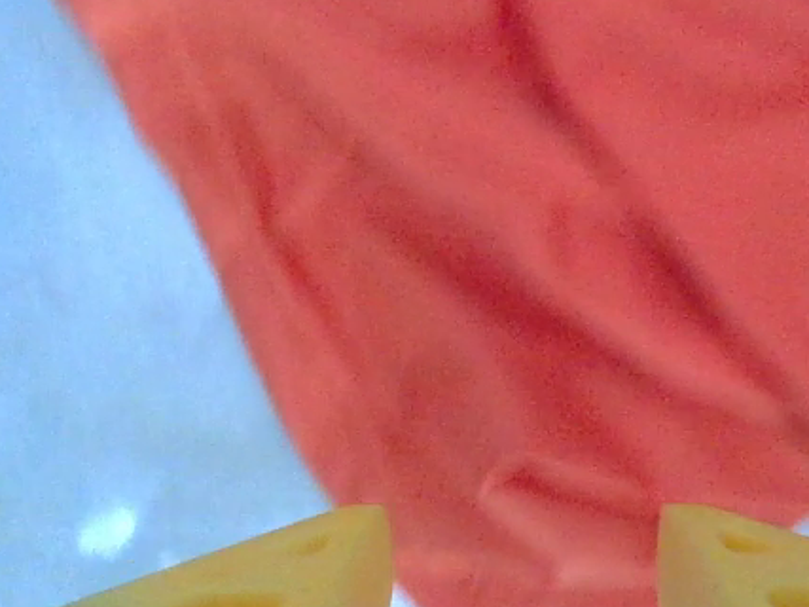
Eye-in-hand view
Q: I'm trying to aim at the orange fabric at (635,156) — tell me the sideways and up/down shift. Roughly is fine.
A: right by 0.03 m, up by 0.02 m
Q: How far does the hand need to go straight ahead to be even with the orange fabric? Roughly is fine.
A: roughly 0.10 m
